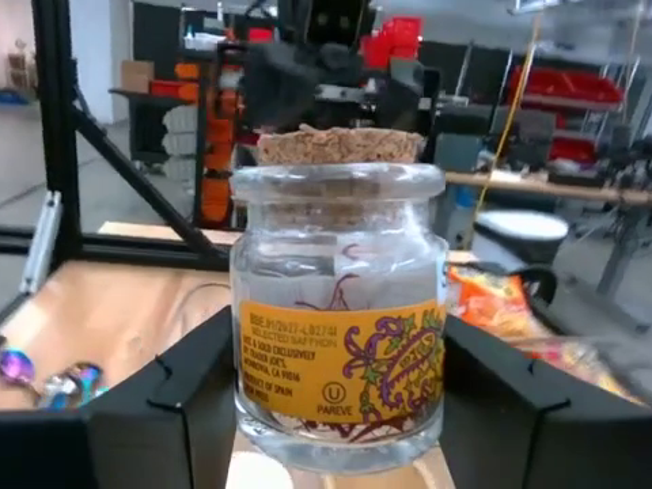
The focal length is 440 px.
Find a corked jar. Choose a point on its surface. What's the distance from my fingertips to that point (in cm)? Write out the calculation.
Where the fingertips would meet: pixel (328, 321), depth ≈ 10.9 cm
Corked jar: pixel (338, 253), depth ≈ 7.5 cm
Ahead = object depth − fingertip depth = 7.5 − 10.9 = -3.4 cm
Right of the fingertips ≈ -0.1 cm
Down from the fingertips ≈ -1.7 cm
Straight-line distance = √(ahead² + right² + down²) = √((-3.4)² + (-0.1)² + (-1.7)²) = 3.8 cm
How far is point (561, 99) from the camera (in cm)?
390.7
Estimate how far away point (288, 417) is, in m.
0.079
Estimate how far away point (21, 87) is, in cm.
476.2
